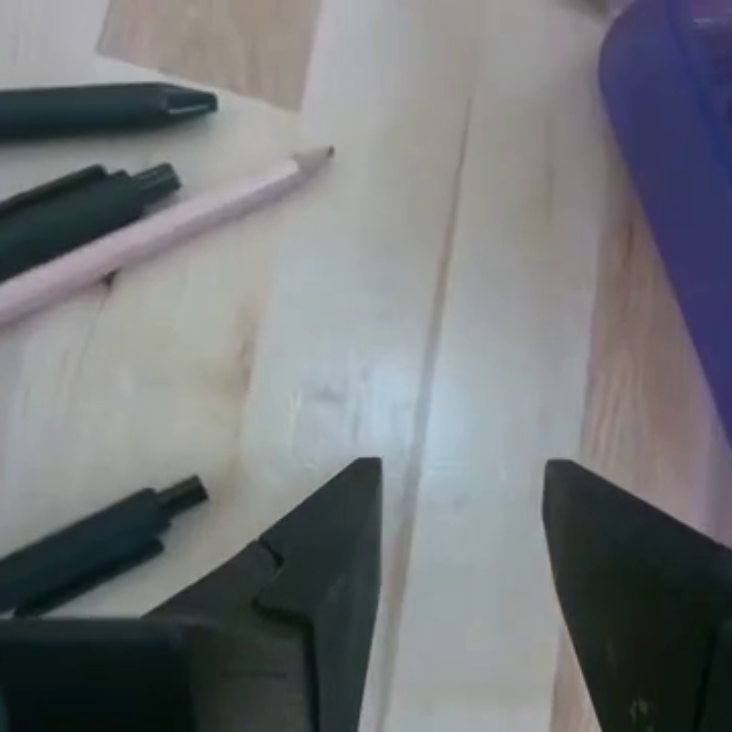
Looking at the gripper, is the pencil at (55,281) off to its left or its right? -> I'd say left.
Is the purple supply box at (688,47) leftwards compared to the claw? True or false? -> false
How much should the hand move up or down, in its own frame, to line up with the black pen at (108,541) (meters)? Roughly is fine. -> You'd move 0.02 meters down.
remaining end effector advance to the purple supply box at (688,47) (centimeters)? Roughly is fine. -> The purple supply box at (688,47): 8 centimeters.
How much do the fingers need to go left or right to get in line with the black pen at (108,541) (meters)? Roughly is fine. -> 0.07 meters to the left.
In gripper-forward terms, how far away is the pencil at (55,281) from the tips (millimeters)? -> That'd be 37 millimeters.
